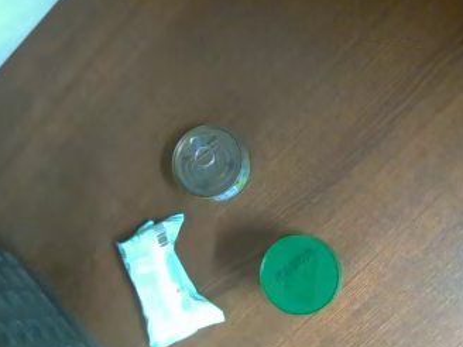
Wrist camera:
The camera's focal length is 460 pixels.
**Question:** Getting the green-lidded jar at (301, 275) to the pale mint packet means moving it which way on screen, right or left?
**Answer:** left

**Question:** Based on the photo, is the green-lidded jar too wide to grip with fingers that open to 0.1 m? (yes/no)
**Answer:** no

